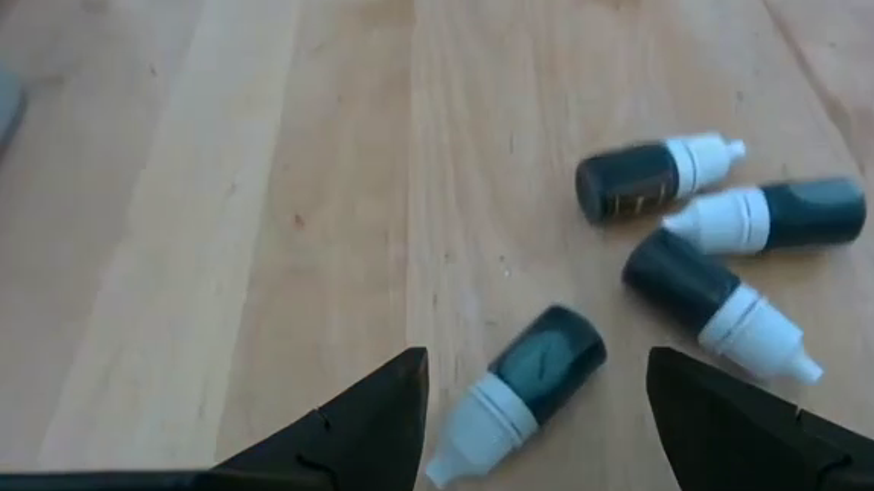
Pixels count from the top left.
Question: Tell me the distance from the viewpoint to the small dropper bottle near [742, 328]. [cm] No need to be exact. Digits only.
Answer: 11

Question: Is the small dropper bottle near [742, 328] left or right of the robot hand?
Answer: right

